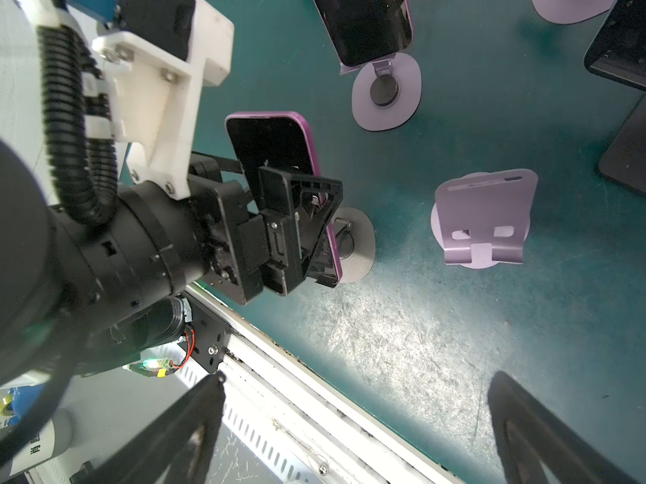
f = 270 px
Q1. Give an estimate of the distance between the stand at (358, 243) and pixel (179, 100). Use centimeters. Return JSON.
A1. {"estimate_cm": 21.5}

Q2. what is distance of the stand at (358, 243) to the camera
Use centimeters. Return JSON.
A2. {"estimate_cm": 31.0}

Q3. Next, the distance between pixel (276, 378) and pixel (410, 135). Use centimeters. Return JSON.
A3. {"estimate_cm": 32.3}

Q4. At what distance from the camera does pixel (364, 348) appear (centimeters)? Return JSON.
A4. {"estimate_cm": 30.4}

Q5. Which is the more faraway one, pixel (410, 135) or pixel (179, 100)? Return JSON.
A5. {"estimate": "pixel (410, 135)"}

